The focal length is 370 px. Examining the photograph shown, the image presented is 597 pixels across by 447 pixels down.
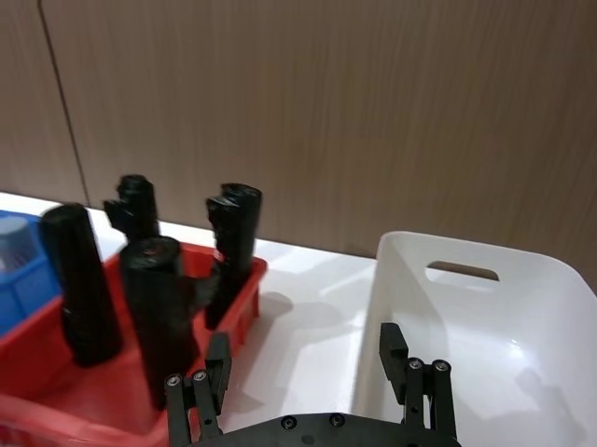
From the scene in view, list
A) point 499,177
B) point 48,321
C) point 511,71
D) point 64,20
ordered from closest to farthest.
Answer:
point 48,321, point 511,71, point 499,177, point 64,20

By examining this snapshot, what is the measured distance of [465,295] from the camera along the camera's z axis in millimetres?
425

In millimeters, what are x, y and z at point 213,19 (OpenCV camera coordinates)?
(-112, -275, 489)

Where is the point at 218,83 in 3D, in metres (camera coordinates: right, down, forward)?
(-0.112, -0.202, 0.526)

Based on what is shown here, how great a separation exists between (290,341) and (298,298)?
3.10 inches

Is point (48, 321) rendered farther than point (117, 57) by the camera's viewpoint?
No

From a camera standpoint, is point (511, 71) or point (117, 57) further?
point (117, 57)

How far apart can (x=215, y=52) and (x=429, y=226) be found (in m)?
0.39

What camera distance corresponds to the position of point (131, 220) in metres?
0.40

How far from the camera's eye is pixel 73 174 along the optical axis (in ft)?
2.19

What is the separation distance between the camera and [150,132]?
59.0cm

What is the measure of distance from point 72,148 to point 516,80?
0.69 meters

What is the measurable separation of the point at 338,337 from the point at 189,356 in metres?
0.18

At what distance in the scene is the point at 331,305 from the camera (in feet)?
1.57

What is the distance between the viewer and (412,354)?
40.8 cm

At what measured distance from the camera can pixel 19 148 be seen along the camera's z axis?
675mm

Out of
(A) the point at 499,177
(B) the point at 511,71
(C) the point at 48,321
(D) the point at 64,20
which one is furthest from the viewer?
(D) the point at 64,20

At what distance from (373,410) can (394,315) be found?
139 mm

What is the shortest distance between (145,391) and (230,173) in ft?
1.12

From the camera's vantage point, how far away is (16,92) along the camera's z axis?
0.62 metres

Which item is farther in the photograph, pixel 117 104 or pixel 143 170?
pixel 143 170

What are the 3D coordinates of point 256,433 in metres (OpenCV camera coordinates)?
(-0.012, 0.063, 0.110)

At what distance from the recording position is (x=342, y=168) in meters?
0.53
